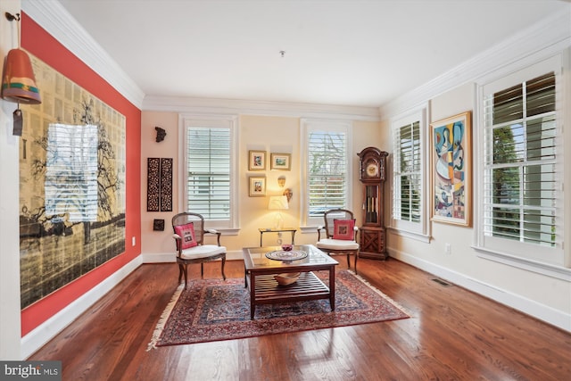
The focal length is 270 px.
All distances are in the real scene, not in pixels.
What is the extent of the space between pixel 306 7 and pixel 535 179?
8.81 feet

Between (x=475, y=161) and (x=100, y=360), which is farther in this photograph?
(x=475, y=161)

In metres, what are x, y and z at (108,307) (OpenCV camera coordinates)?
(-1.85, 1.22, 2.84)

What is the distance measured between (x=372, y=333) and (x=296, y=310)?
0.75 m

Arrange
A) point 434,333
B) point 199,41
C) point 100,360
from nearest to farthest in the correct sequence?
point 100,360 < point 434,333 < point 199,41

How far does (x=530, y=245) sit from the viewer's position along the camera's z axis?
8.77 ft

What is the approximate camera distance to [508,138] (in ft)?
9.48

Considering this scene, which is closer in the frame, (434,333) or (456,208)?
(434,333)

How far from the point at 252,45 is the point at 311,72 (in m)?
0.97

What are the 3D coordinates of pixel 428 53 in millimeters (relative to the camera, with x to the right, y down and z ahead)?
(1625, -1559, 3084)

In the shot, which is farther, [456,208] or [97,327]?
[456,208]

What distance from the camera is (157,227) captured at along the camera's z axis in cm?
448

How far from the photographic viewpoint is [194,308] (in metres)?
2.84

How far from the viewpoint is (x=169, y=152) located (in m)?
4.54

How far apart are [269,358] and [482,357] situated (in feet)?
5.14

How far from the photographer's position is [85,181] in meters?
2.75

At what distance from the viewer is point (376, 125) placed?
5242 mm

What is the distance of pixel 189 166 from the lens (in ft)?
15.0

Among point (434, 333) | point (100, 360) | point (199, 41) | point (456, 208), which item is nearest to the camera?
point (100, 360)

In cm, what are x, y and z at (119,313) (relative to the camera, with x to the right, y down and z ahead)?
(-165, 123, 271)

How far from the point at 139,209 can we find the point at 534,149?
5.16 meters

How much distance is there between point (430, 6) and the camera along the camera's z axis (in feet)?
7.50

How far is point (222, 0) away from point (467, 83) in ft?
9.92
